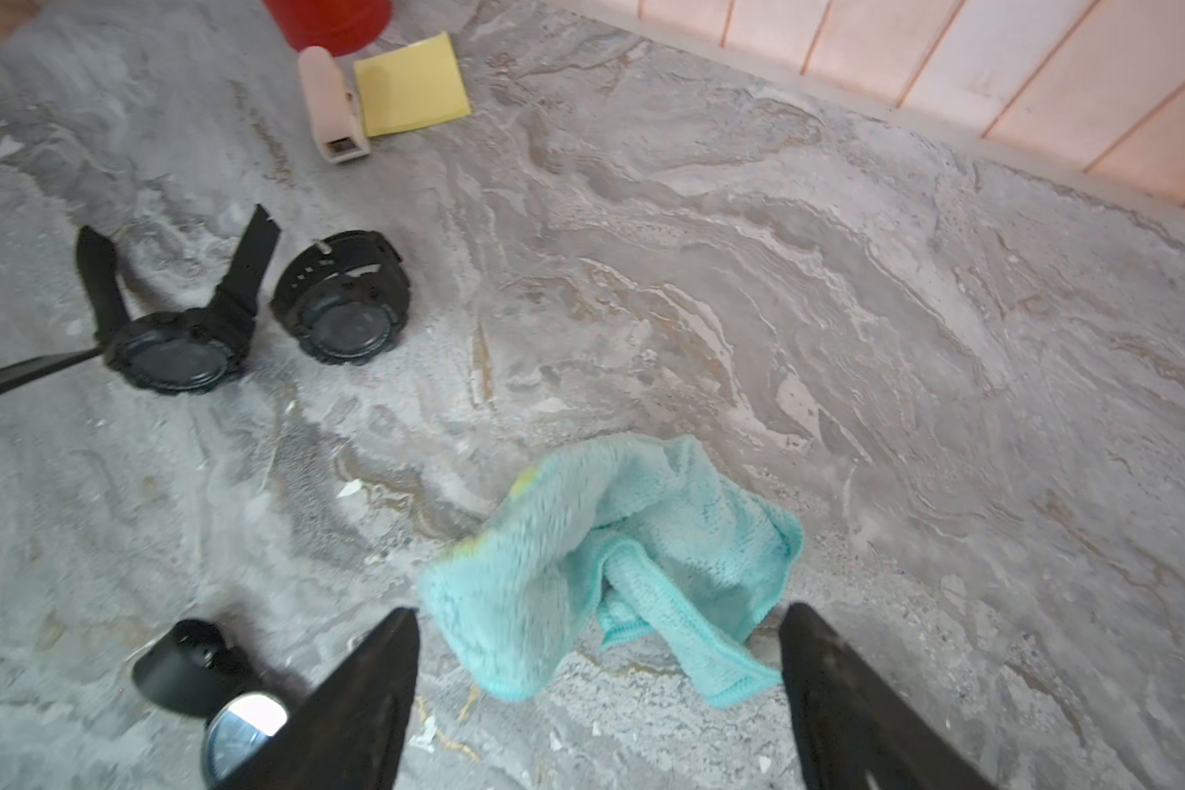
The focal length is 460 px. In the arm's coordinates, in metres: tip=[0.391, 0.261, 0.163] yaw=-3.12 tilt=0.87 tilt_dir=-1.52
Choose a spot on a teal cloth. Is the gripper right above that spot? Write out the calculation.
Teal cloth: at (612, 534)
Going straight down, the gripper lands at: (624, 606)
Gap right in the image: about -0.005 m
Gap up in the image: about 0.028 m
Image right, in the arm's axes = (cos(yaw), sin(yaw)) = (cos(-3.12), sin(-3.12)) = (-1.000, -0.022)
Image up, in the arm's axes = (-sin(yaw), cos(yaw)) = (0.022, -1.000)
Move = gap right * image right + gap up * image up = -0.005 * (-1.000, -0.022) + 0.028 * (0.022, -1.000) = (0.006, -0.028) m
Target = tip + move = (0.391, 0.261) + (0.006, -0.028) = (0.397, 0.233) m
Length of the move = sqrt(0.006^2 + (-0.028)^2) = 0.029 m
Lined up (within 0.02 m)? 0.029 >= 0.02, so no
